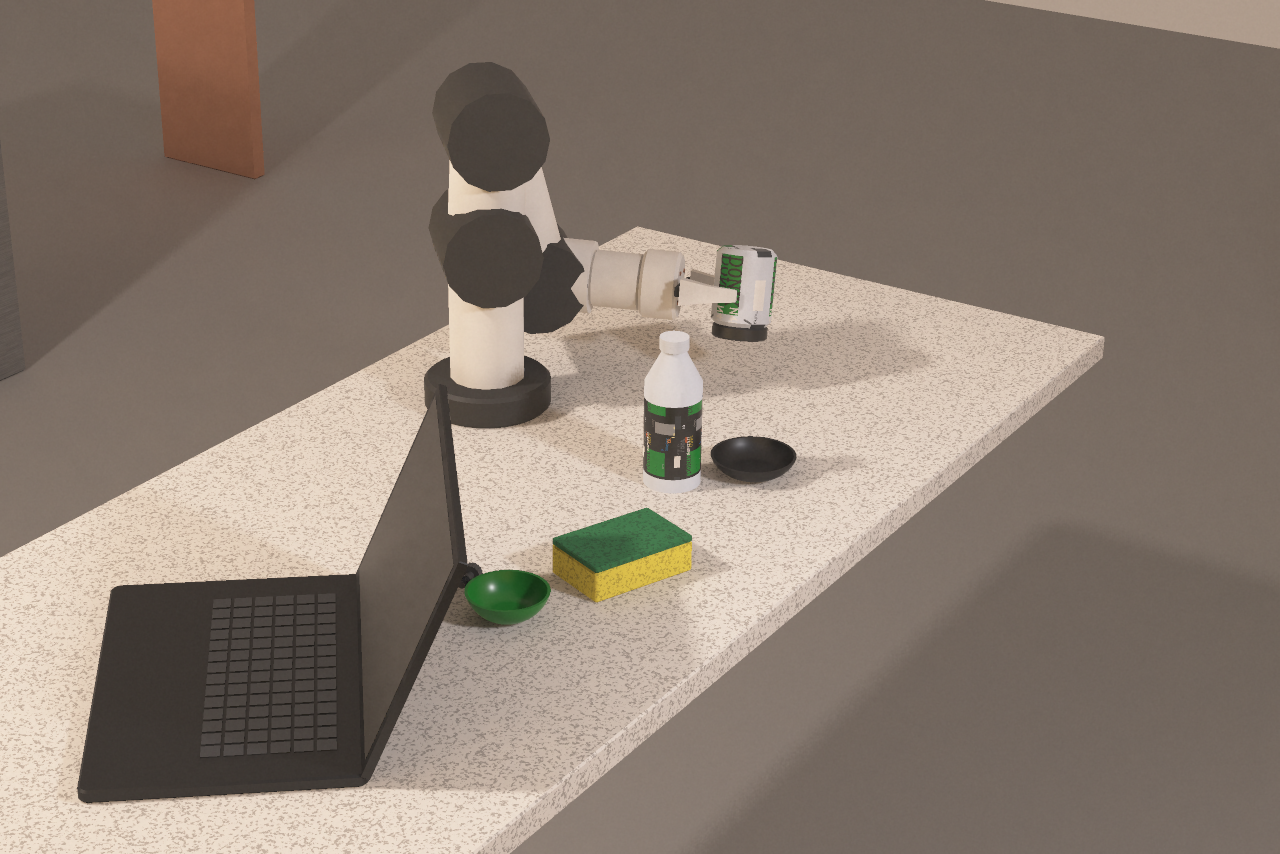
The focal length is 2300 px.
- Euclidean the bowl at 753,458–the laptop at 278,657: 61 cm
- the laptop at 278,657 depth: 202 cm
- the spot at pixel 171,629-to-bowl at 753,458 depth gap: 35 cm
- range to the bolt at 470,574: 216 cm
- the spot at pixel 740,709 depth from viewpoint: 326 cm
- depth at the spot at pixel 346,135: 561 cm
